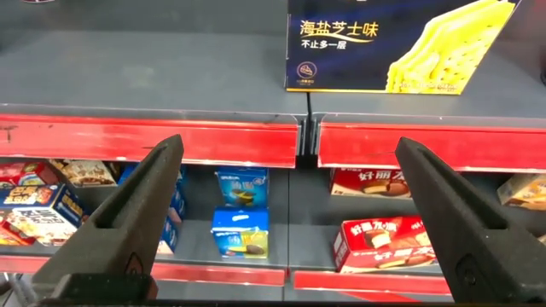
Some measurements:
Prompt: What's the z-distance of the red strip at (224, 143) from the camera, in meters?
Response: The red strip at (224, 143) lies at roughly 0.248 meters from the camera.

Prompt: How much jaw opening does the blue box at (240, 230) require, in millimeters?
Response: In reality, the blue box at (240, 230) is 96 millimeters wide.

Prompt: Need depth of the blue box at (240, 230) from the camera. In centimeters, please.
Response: The depth of the blue box at (240, 230) is 47.1 centimeters.

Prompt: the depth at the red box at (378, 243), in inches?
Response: The red box at (378, 243) has a depth from the camera of 18.5 inches.

